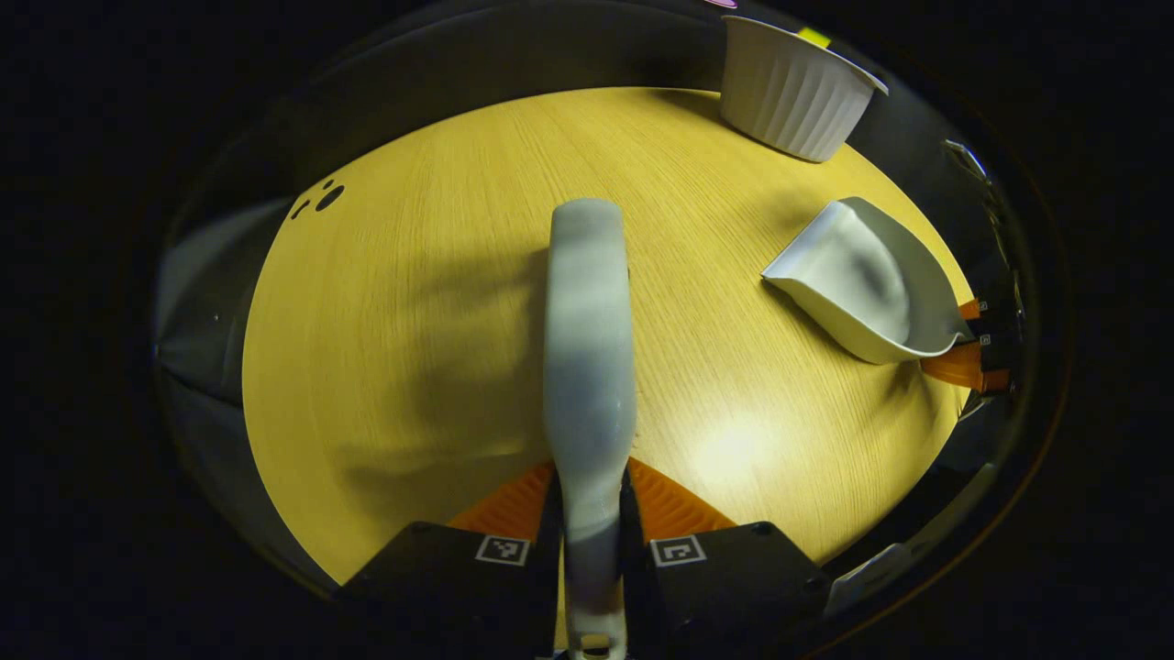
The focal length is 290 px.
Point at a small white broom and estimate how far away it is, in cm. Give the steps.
Pixel: (587, 348)
Opposite edges: (545, 429), (634, 429)
Size in the image = 634 - 545 = 89 px
Real size ≈ 3.5 cm
Distance from the camera = focal length · real size / size in the image = 290 · 3.5 / 89 = 11.4 cm
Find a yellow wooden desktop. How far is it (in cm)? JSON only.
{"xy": [413, 348], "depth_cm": 16.1}
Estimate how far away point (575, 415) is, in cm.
10.7
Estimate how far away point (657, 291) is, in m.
0.161
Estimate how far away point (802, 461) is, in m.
0.123
